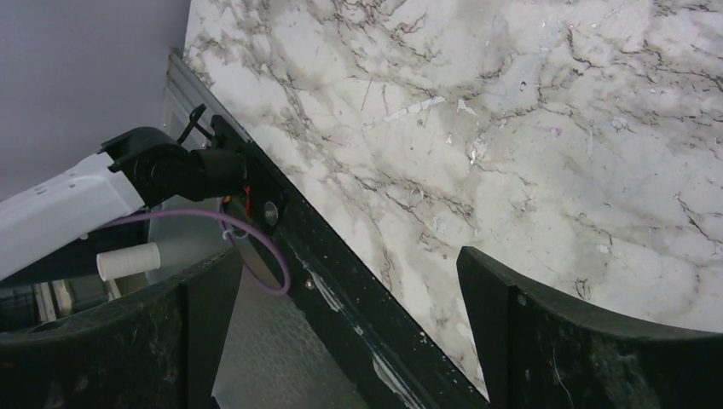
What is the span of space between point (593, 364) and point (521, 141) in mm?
207

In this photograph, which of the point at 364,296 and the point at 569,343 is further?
the point at 364,296

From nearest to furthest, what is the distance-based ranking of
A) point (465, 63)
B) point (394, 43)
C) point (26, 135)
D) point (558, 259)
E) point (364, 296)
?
point (558, 259)
point (465, 63)
point (394, 43)
point (364, 296)
point (26, 135)

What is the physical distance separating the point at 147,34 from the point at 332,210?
0.463 metres

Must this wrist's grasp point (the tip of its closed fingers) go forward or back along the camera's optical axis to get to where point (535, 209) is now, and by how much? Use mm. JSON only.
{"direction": "forward", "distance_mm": 96}

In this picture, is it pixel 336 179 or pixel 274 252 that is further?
pixel 274 252

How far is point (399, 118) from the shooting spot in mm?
313

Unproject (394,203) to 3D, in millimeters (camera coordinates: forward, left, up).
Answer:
(329, -27, 3)

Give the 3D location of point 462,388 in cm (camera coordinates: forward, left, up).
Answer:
(30.3, -8.1, -15.0)

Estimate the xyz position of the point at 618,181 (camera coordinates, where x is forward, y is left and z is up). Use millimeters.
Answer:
(211, -146, 15)

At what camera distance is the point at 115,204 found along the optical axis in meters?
0.373

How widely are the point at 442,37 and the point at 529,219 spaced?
14.7cm

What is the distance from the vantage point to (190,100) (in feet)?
1.931

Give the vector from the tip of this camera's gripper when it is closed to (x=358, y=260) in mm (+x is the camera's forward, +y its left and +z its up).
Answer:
(222, -1, -35)

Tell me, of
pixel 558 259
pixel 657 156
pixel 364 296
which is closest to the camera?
pixel 657 156

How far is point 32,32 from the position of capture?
49.7cm

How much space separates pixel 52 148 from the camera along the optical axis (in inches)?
23.49

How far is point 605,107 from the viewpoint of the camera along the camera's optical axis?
8.29 inches

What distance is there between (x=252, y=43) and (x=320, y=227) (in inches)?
9.56

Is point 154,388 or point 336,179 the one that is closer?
point 154,388

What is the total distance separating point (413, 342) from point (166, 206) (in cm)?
53.8

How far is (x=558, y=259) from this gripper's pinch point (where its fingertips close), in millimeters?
162

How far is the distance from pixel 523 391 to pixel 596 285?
17.0 cm

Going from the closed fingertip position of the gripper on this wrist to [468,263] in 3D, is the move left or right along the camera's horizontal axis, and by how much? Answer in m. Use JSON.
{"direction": "right", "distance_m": 0.045}

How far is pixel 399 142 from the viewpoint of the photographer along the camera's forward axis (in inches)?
12.45

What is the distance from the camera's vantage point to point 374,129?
333 mm

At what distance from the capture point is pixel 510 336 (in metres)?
0.099
